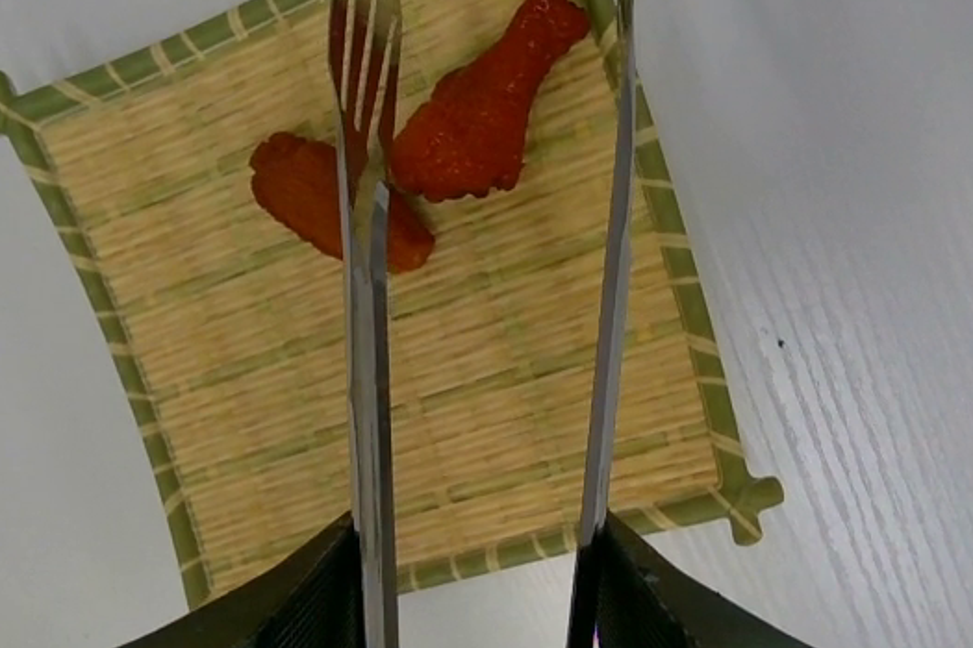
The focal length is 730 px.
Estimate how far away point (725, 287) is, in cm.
23.5
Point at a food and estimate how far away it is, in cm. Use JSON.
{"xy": [460, 149], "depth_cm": 21.5}
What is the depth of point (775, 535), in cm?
24.7
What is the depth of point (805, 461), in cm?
24.1
